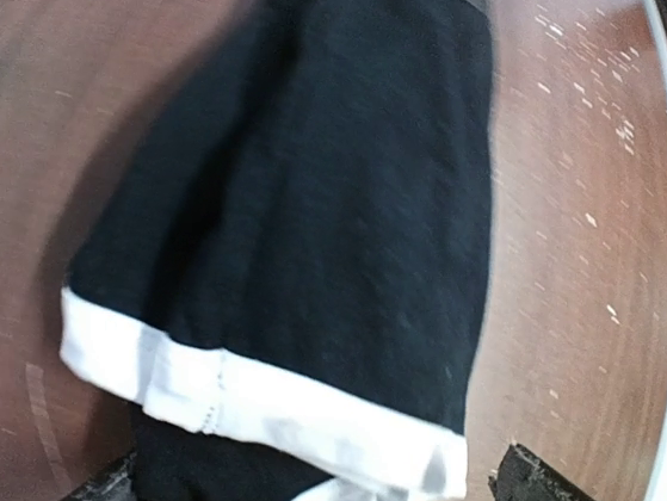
distance from camera to pixel (556, 253) (cm) = 16.4
pixel (403, 166) depth (from camera) (cm) = 10.6
pixel (585, 280) distance from viewpoint (cm) = 17.2
depth of pixel (439, 200) (cm) = 11.0
pixel (2, 70) depth value (cm) = 8.7
real distance pixel (371, 434) to pixel (556, 253) (cm) = 12.7
